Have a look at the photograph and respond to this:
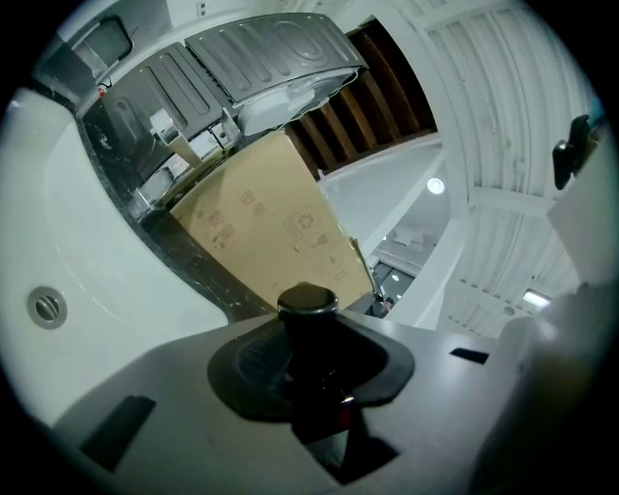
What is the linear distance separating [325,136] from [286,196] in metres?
1.759

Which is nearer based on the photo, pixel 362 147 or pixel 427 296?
pixel 427 296

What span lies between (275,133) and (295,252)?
0.838ft

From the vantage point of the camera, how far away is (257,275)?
318mm

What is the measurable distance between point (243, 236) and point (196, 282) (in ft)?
0.431

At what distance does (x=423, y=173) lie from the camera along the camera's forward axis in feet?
2.785

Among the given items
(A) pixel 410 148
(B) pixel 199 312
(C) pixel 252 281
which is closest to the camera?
(B) pixel 199 312

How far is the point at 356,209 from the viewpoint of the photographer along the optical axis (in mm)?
1009

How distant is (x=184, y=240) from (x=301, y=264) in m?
0.243

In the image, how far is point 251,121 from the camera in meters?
0.469

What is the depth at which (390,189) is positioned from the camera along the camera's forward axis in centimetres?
95.0

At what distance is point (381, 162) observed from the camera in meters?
1.450

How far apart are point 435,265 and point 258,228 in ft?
5.277

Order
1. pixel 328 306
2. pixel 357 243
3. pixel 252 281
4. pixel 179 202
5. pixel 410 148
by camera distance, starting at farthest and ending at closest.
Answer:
pixel 410 148, pixel 357 243, pixel 252 281, pixel 179 202, pixel 328 306

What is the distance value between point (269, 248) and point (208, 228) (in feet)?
0.429

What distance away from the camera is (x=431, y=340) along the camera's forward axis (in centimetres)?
5.1

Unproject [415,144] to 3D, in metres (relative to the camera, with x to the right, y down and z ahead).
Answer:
(1.151, -1.096, 1.177)

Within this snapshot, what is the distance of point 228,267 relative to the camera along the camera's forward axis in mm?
290

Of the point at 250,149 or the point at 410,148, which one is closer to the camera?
the point at 250,149

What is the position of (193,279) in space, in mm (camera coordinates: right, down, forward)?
(-158, 45, 168)

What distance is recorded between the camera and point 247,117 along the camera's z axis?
0.440 metres

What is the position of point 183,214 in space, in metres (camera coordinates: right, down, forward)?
(-0.243, -0.061, 0.228)

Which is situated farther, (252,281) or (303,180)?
(252,281)
